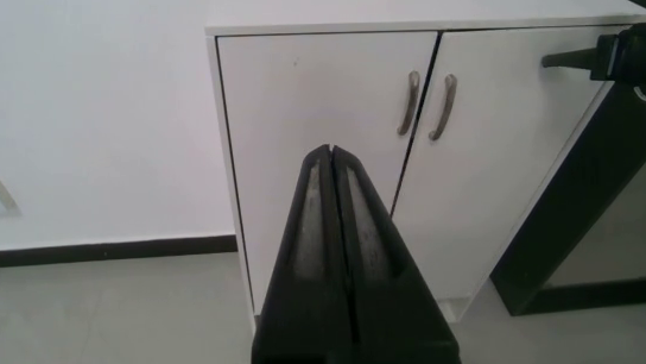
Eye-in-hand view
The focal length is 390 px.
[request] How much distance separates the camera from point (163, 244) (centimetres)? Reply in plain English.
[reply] Point (163, 244) sits about 116.1 centimeters away.
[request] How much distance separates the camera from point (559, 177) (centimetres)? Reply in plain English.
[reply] Point (559, 177) sits about 91.8 centimeters away.
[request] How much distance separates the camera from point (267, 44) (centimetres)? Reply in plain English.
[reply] Point (267, 44) sits about 45.8 centimeters away.
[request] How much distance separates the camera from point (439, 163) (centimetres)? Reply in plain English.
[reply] Point (439, 163) sits about 66.6 centimeters away.
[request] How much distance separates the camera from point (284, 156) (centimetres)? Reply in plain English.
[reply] Point (284, 156) sits about 58.9 centimeters away.
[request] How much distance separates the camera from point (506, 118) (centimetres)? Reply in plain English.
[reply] Point (506, 118) sits about 61.6 centimeters away.
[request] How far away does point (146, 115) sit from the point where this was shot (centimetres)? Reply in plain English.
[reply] Around 85.4 centimeters.
